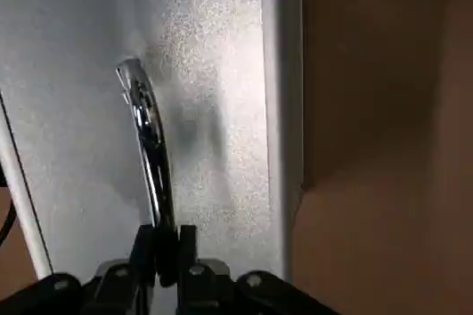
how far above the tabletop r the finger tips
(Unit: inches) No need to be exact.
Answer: 8 in
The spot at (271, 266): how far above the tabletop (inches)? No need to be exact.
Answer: 6 in
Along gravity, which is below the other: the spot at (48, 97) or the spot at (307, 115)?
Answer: the spot at (307, 115)
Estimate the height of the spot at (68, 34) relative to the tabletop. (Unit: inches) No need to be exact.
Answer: 8 in
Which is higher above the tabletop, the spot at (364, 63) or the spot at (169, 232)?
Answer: the spot at (169, 232)
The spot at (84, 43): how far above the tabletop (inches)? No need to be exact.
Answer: 8 in
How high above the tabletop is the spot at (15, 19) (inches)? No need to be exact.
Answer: 8 in
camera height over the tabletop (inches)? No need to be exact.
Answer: 13 in
